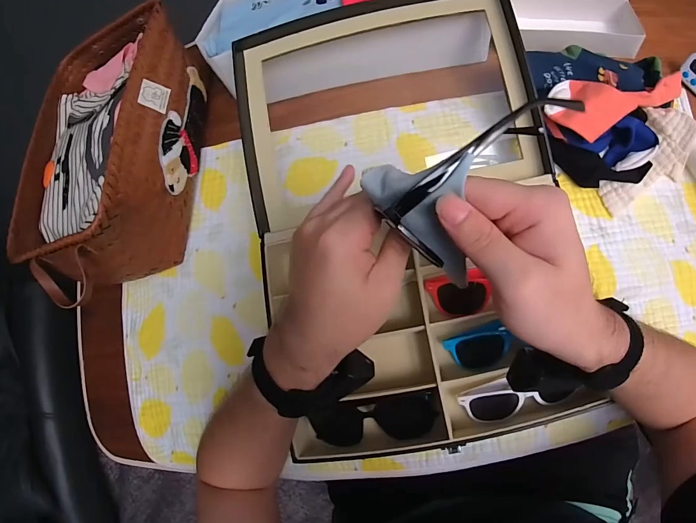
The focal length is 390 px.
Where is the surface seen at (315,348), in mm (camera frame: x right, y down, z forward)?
(-23, 58, 260)

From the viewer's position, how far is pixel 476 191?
0.193 meters

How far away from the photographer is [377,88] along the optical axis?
1.634 ft

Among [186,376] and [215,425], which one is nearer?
[215,425]

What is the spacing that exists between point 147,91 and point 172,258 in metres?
0.227

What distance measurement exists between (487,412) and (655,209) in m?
0.322

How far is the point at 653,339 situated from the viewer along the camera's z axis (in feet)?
0.694

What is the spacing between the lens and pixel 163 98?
17.39 inches

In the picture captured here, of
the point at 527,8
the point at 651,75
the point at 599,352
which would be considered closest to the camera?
the point at 599,352

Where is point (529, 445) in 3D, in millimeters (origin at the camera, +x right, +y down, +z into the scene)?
(185, 205, 358)

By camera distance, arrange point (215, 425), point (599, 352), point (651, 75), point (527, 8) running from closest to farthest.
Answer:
point (599, 352) → point (215, 425) → point (651, 75) → point (527, 8)

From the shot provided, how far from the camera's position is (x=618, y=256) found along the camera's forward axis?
14.68 inches

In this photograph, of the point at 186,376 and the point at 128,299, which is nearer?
the point at 186,376

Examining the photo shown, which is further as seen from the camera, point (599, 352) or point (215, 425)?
point (215, 425)

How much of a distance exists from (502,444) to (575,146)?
35.0cm

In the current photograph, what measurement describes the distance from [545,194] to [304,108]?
43.7 cm

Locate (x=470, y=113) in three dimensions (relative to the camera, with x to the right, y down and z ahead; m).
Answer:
(0.151, -0.188, 0.456)

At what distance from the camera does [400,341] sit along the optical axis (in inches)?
16.16

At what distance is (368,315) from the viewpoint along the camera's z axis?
0.818 ft

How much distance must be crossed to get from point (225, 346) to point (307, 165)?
25.1cm

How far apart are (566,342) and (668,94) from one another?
1.354 ft

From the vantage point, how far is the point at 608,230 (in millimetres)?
382

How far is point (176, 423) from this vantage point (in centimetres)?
46.7
